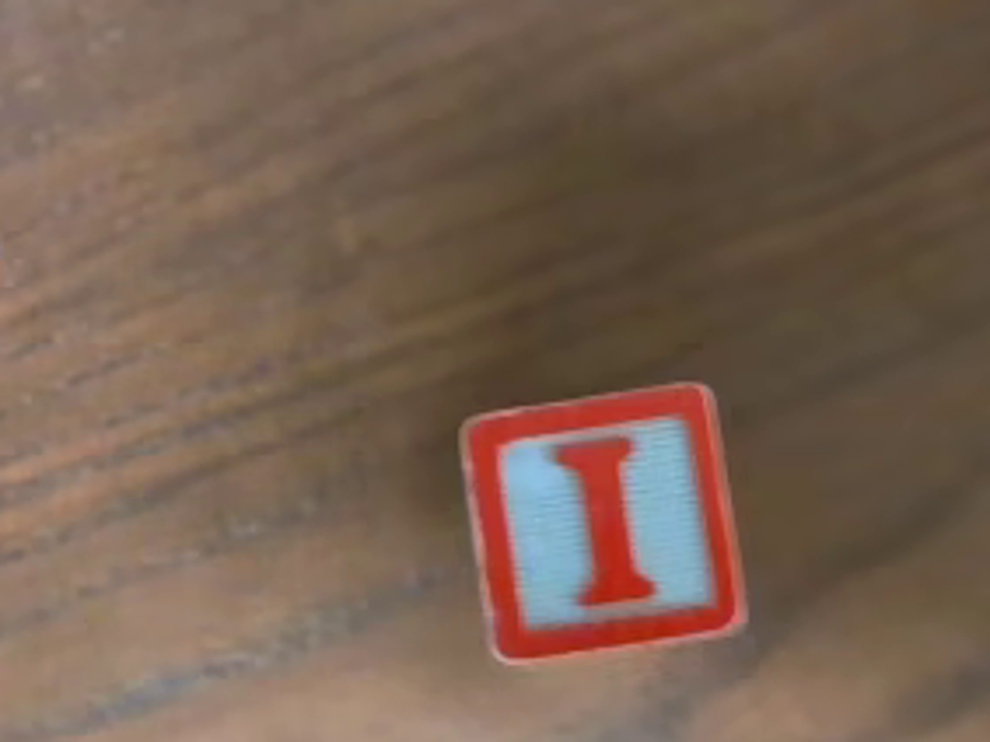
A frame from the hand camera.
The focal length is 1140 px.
| the block @ (x=596, y=470) grip opening | 2.9 centimeters |
